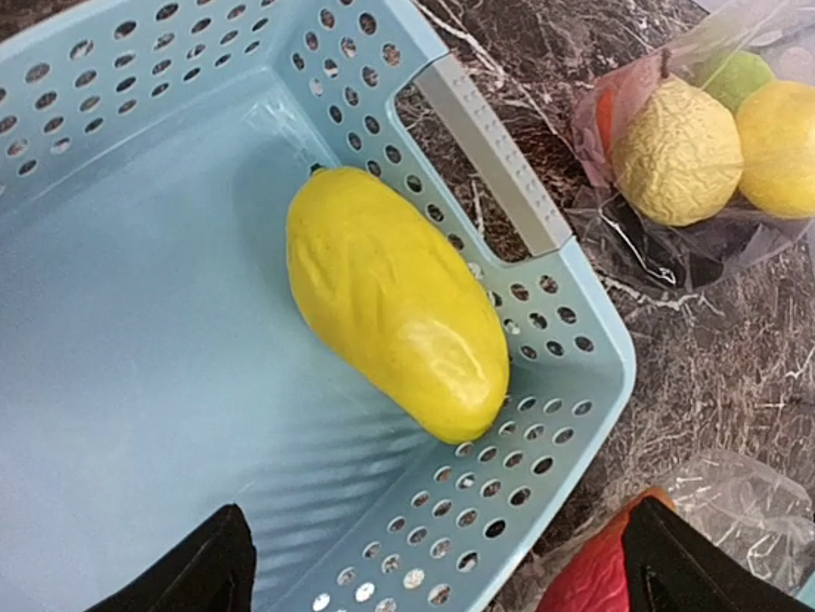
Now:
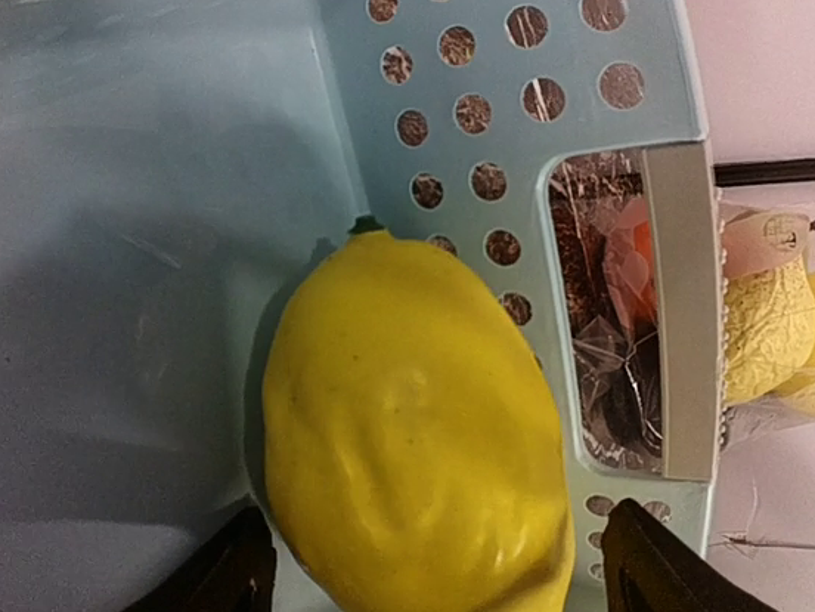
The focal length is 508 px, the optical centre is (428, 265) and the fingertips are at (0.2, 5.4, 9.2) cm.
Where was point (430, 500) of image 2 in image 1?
[342, 273]
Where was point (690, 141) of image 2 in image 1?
[426, 65]
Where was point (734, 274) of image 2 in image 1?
[630, 115]
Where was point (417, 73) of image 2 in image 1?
[324, 87]
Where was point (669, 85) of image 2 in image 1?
[406, 45]
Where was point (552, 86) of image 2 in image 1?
[369, 68]
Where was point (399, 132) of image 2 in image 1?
[332, 118]
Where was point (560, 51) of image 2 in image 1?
[363, 51]
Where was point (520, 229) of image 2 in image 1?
[394, 142]
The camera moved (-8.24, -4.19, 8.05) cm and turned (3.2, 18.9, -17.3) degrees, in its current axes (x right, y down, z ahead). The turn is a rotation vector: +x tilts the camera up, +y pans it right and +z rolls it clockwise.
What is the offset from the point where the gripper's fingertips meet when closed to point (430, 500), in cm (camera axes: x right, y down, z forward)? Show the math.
Same point in image 1: (342, 273)
Lens distortion: large, but it has little effect on this depth
Corrected for the turn = (342, 273) rotated by (-3.2, -18.9, 17.3) degrees = (152, 247)
Disparity in x = 152 - 430 = -278 px
Pixels from centre = 152 - 428 = -276 px
Depth = (focal length · move right - pixels from centre · move ahead) / disparity = (508 · (-8.24) - (-276) · 8.05) / (-278) = (-4185.92 - (-2221.8)) / (-278) = -1964.12 / (-278) = 7.1 cm
Right of the camera ≈ 0.0 cm
Down from the camera ≈ 3.5 cm
Offset = (right, down, depth) - fingertips = (0.0, 3.5, 7.1) - (0.2, 5.4, 9.2) = (-0.2, -1.9, -2.1) cm
Between the fingers? no
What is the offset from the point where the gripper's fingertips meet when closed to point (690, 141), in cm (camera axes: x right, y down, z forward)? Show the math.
Same point in image 1: (426, 65)
Lens distortion: large, but it has little effect on this depth
Corrected for the turn = (426, 65) rotated by (-3.2, -18.9, 17.3) degrees = (315, 73)
Disparity in x = 315 - 690 = -375 px
Pixels from centre = 315 - 428 = -113 px
Depth = (focal length · move right - pixels from centre · move ahead) / disparity = (508 · (-8.24) - (-113) · 8.05) / (-375) = (-4185.92 - (-909.65)) / (-375) = -3276.27 / (-375) = 8.7 cm
Right of the camera ≈ 5.1 cm
Down from the camera ≈ -2.4 cm
Offset = (right, down, depth) - fingertips = (5.1, -2.4, 8.7) - (0.2, 5.4, 9.2) = (4.9, -7.8, -0.5) cm
Between the fingers? no
